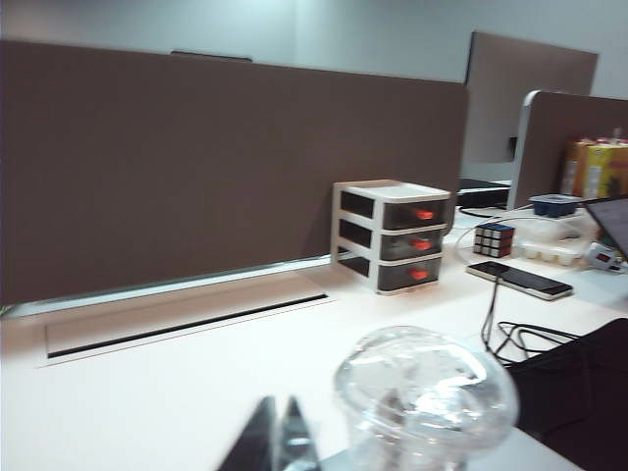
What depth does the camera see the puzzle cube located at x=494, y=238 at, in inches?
35.5 inches

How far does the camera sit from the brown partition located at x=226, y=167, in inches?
26.4 inches

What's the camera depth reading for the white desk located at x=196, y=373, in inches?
18.5 inches

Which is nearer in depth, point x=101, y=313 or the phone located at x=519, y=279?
point x=101, y=313

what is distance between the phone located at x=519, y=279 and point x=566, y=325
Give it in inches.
6.0 inches

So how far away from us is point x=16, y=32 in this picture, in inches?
116.4 inches

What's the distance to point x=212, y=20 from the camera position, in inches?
131.7 inches

